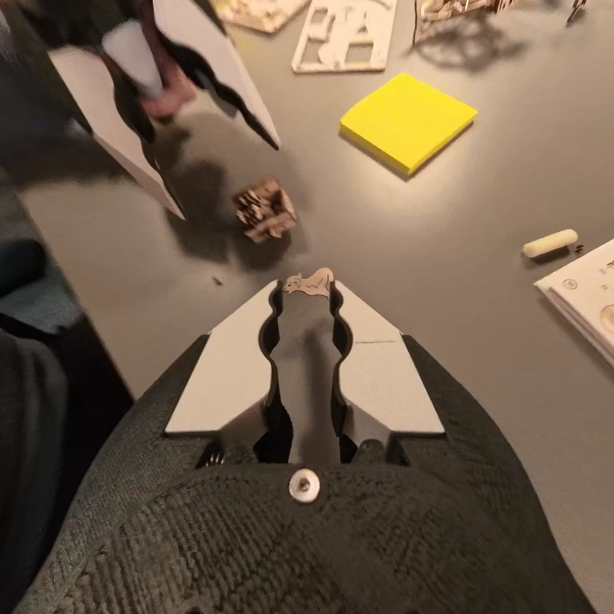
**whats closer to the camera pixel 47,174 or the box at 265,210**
the box at 265,210

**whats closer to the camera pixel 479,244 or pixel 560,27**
pixel 479,244

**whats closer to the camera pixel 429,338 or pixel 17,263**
pixel 429,338

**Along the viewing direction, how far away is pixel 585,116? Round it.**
0.20 metres

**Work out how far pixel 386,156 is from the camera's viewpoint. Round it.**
0.21 metres

